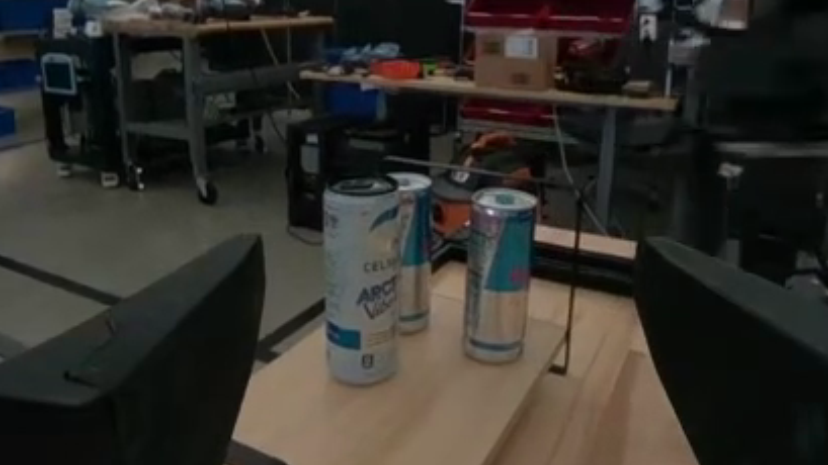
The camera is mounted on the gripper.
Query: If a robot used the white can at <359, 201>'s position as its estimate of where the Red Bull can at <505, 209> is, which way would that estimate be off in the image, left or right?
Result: left
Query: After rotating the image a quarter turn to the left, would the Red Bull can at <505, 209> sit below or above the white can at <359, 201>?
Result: above
